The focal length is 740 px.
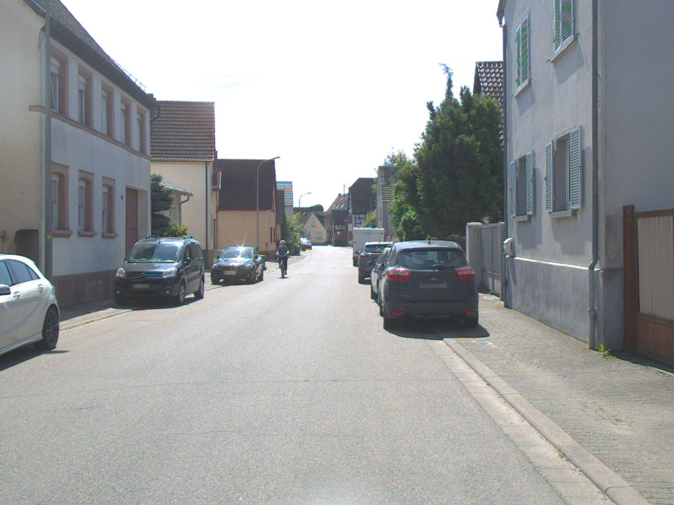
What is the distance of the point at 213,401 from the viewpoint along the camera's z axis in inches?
282

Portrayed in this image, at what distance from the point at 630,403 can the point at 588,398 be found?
0.48 metres

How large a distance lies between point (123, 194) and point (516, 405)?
19162 millimetres

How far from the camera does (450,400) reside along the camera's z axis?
7.43 meters

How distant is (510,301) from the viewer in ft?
55.5

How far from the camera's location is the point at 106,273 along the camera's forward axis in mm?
22276

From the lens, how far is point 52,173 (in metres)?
17.6

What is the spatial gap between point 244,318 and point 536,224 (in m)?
6.28

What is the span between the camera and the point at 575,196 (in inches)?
448

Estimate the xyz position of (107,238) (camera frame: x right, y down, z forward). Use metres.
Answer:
(-6.92, -0.41, 22.46)

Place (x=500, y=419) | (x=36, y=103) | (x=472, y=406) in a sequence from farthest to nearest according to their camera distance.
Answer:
(x=36, y=103) > (x=472, y=406) > (x=500, y=419)

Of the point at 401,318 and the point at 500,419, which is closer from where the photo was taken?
the point at 500,419

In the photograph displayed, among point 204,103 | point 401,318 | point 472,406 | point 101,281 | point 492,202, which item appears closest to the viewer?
point 472,406

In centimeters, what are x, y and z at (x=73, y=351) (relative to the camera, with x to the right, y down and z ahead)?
(-387, 139, 1097)

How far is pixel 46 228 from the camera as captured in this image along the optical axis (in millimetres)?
17755

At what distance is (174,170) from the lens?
154 ft

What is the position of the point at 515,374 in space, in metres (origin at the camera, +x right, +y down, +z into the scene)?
(2.12, 1.39, 8.72)

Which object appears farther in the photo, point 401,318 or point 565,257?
point 401,318

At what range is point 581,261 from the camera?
11.3m

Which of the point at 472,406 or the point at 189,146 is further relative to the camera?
the point at 189,146

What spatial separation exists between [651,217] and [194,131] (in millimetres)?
42366

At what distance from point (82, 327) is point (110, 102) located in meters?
10.4

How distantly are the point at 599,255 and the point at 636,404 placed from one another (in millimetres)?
3556
